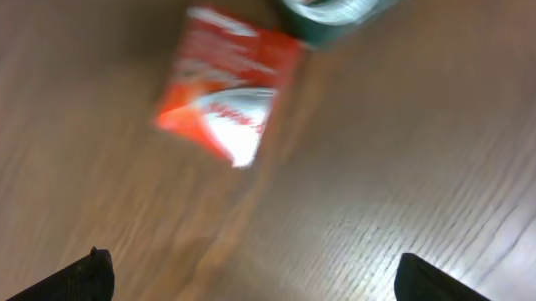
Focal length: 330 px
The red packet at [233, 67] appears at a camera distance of 197 millimetres.
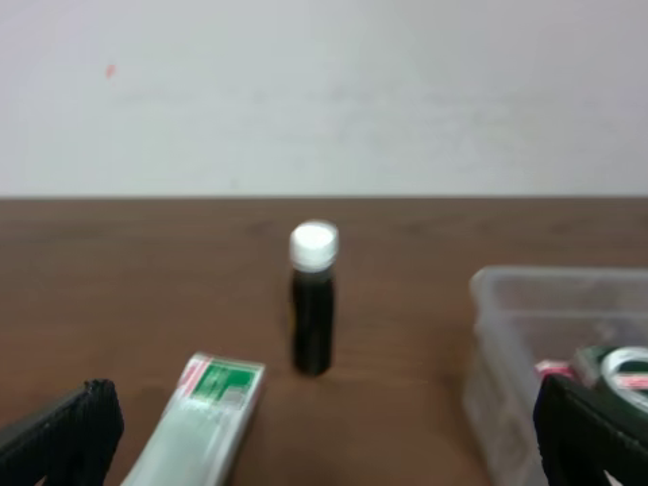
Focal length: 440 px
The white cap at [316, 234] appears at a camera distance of 296 millimetres.
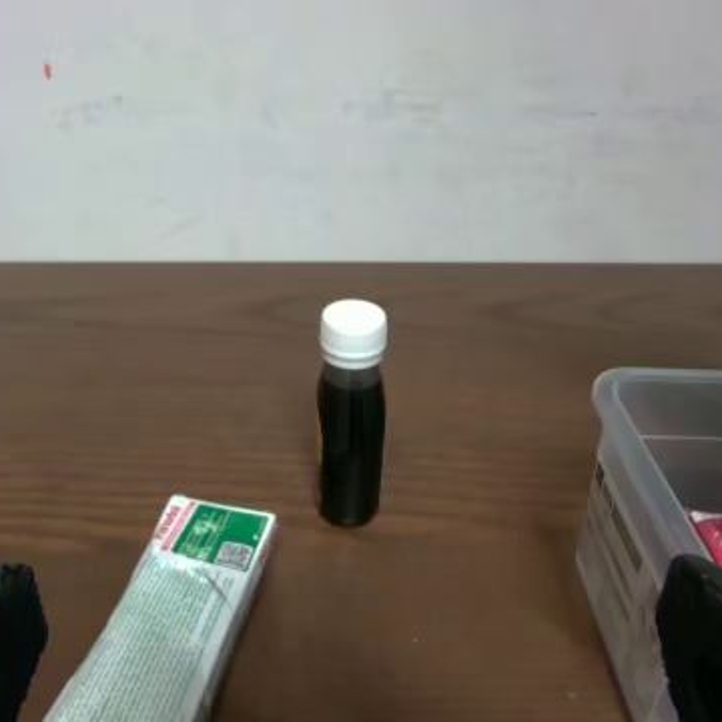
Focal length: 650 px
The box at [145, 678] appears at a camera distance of 229 millimetres.
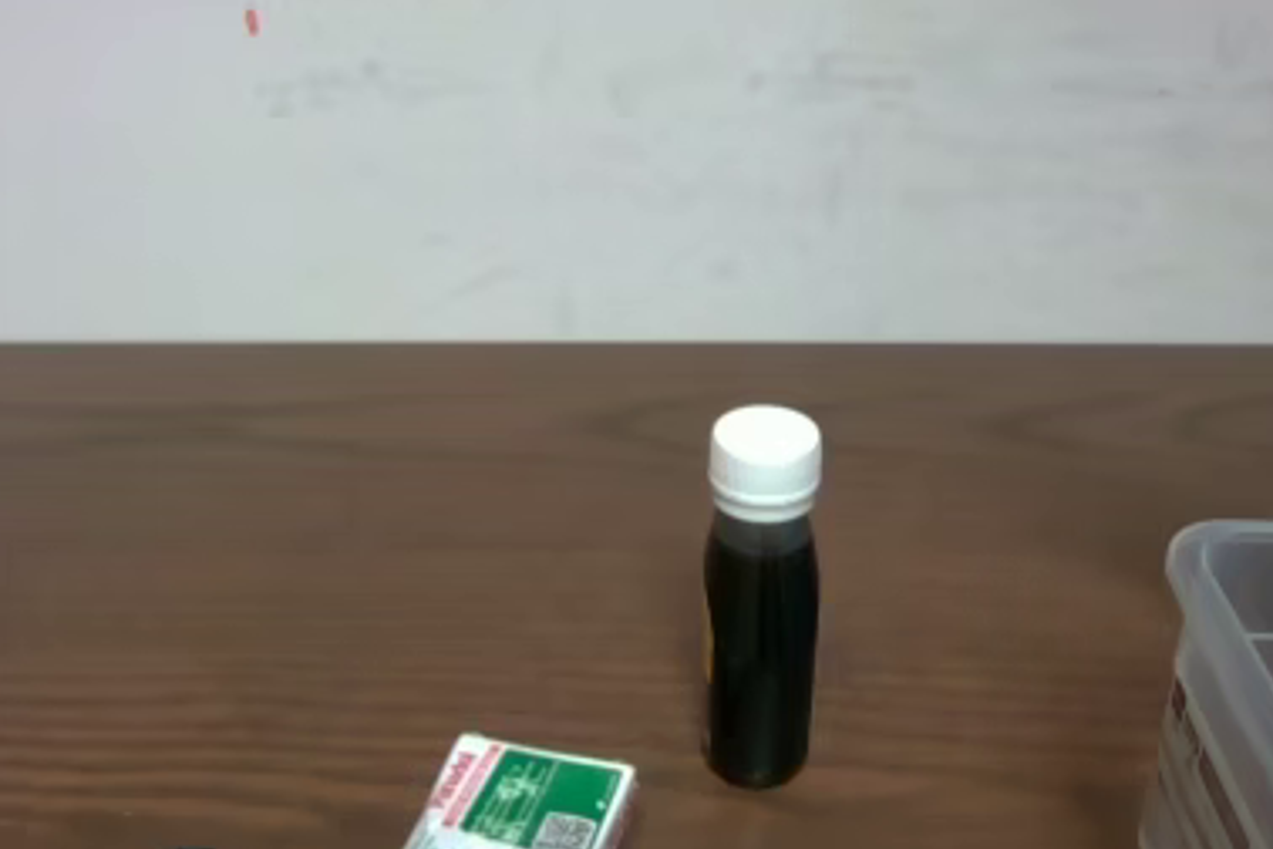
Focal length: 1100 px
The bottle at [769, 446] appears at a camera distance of 287 millimetres.
